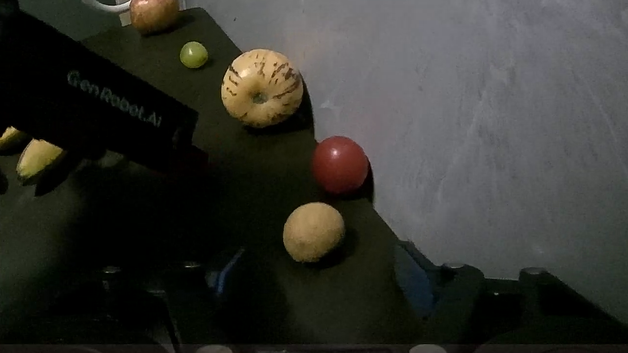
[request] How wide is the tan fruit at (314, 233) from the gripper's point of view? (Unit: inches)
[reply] roughly 1.1 inches
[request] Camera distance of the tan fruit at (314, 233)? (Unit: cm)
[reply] roughly 15.6 centimetres
